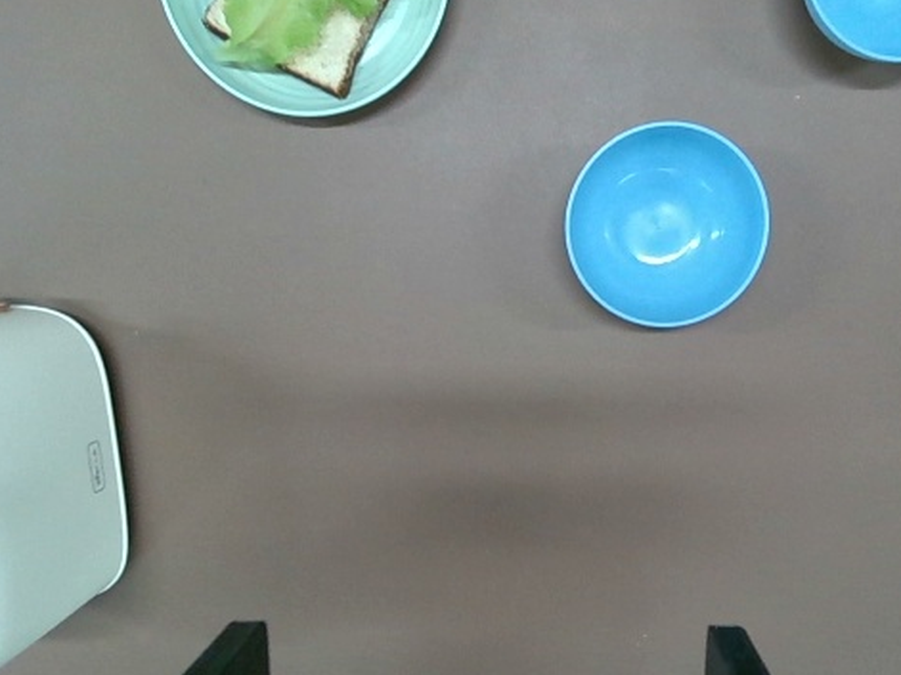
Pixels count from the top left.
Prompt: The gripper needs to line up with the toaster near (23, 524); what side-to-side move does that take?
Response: 31.0 centimeters to the left

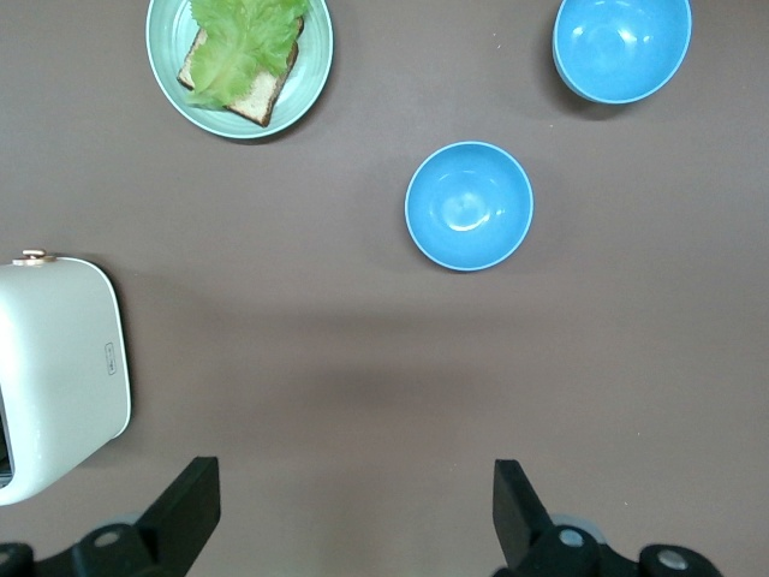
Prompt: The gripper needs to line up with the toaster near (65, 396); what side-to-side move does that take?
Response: 31.0 centimeters to the left

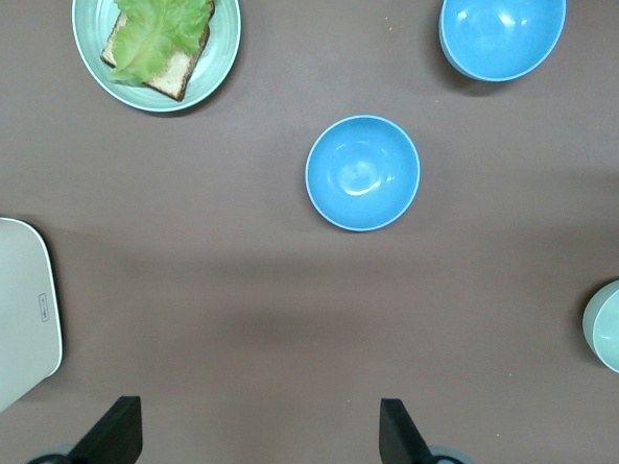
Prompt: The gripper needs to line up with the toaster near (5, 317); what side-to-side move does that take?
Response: 30.8 centimeters to the left

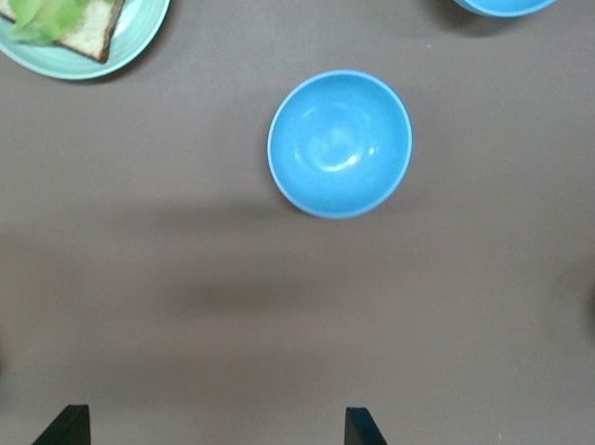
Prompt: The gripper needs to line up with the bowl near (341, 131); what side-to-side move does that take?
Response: 10.5 centimeters to the right

